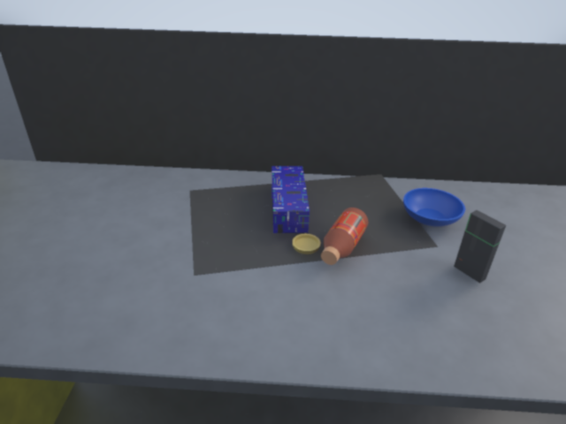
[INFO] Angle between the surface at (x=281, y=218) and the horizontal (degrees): 90 degrees
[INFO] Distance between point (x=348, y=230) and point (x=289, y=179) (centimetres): 21 cm
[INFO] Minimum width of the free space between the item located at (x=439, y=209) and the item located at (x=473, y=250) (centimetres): 8 cm
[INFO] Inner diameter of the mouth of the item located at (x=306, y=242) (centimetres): 5 cm
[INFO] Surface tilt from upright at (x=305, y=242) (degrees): 88 degrees
